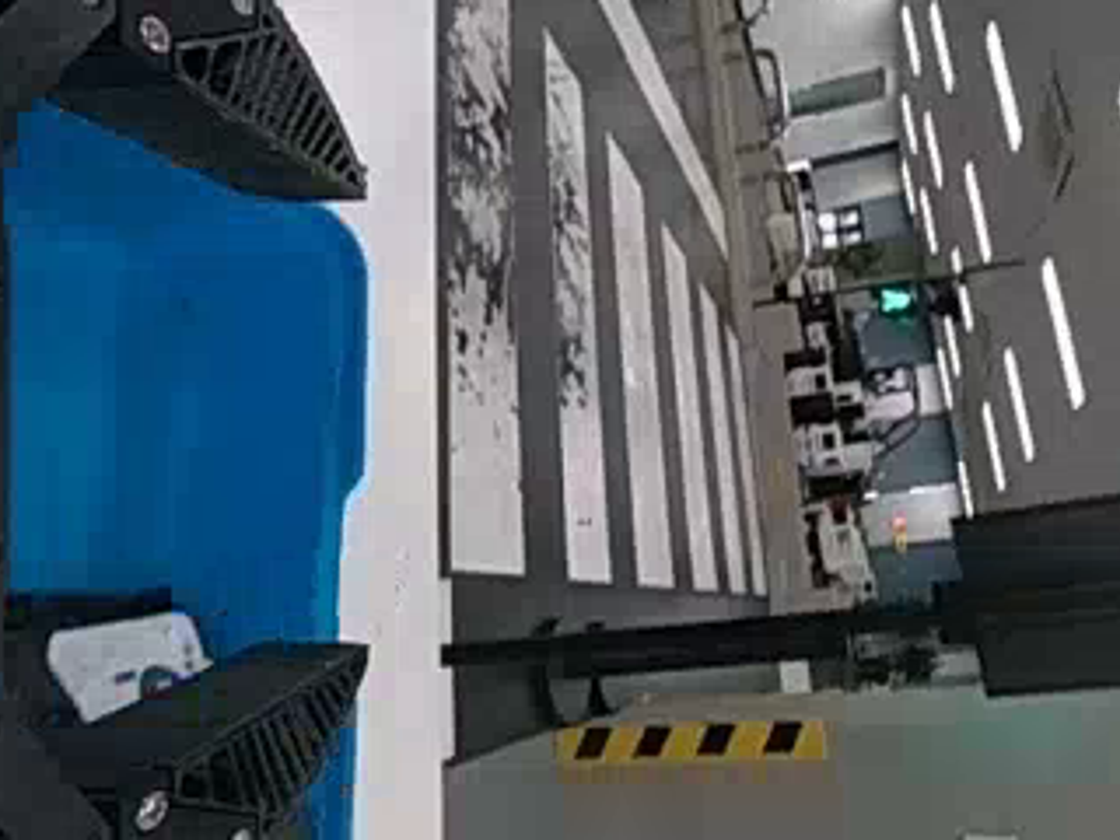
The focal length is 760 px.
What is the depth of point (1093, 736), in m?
1.813
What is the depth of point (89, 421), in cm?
29.4
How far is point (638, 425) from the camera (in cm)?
360.5
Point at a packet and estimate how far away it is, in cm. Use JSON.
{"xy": [120, 663], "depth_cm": 24.5}
